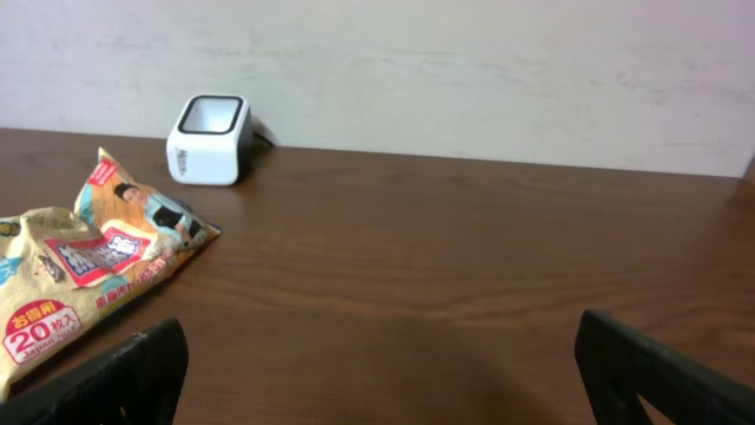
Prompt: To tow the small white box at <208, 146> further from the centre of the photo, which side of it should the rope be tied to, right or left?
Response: left

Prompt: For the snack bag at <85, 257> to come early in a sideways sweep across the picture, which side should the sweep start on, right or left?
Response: left

